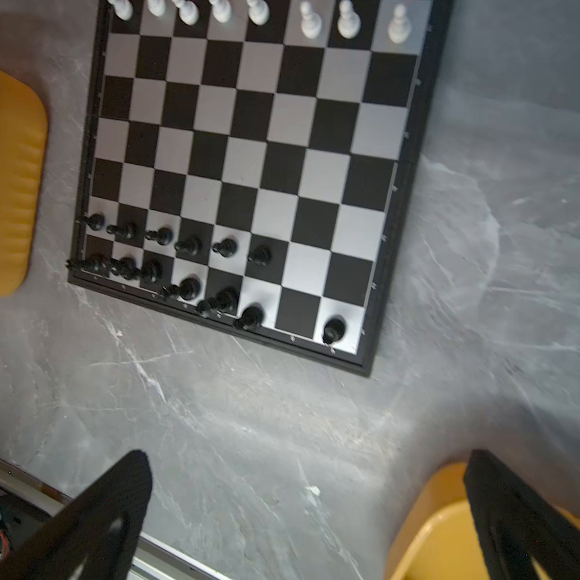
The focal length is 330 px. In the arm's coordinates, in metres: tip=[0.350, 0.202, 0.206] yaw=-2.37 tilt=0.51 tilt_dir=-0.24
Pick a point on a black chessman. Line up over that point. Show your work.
Black chessman: at (251, 319)
Going straight down, the gripper lands at: (364, 338)
Offset right in the picture ≈ -0.092 m
Offset up in the picture ≈ 0.013 m
Picture right, in the arm's axes = (cos(yaw), sin(yaw)) = (cos(-2.37), sin(-2.37)) = (-0.717, -0.697)
Picture up, in the arm's axes = (-sin(yaw), cos(yaw)) = (0.697, -0.717)
Move = offset right × picture right + offset up × picture up = -0.092 × (-0.717, -0.697) + 0.013 × (0.697, -0.717) = (0.075, 0.055) m
New position = tip + move = (0.350, 0.202) + (0.075, 0.055) = (0.425, 0.257) m
Distance to move = √(0.075² + 0.055²) = 0.093 m
Lined up to begin with (within 0.02 m)? 0.093 ≥ 0.02, so no
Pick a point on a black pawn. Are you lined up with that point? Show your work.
Black pawn: at (335, 329)
Going straight down, the gripper lands at: (364, 338)
Offset right in the picture ≈ -0.020 m
Offset up in the picture ≈ 0.010 m
Picture right, in the arm's axes = (cos(yaw), sin(yaw)) = (cos(-2.37), sin(-2.37)) = (-0.717, -0.697)
Picture up, in the arm's axes = (-sin(yaw), cos(yaw)) = (0.697, -0.717)
Move = offset right × picture right + offset up × picture up = -0.020 × (-0.717, -0.697) + 0.010 × (0.697, -0.717) = (0.021, 0.007) m
New position = tip + move = (0.350, 0.202) + (0.021, 0.007) = (0.371, 0.209) m
Distance to move = √(0.021² + 0.007²) = 0.022 m
Lined up (within 0.02 m)? 0.022 ≥ 0.02, so no
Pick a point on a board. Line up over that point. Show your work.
Board: at (254, 131)
Going straight down, the gripper lands at: (364, 338)
Offset right in the picture ≈ -0.092 m
Offset up in the picture ≈ 0.161 m
Picture right, in the arm's axes = (cos(yaw), sin(yaw)) = (cos(-2.37), sin(-2.37)) = (-0.717, -0.697)
Picture up, in the arm's axes = (-sin(yaw), cos(yaw)) = (0.697, -0.717)
Move = offset right × picture right + offset up × picture up = -0.092 × (-0.717, -0.697) + 0.161 × (0.697, -0.717) = (0.178, -0.051) m
New position = tip + move = (0.350, 0.202) + (0.178, -0.051) = (0.528, 0.151) m
Distance to move = √(0.178² + (-0.051)²) = 0.185 m
Lined up to begin with (within 0.02 m)? 0.185 ≥ 0.02, so no
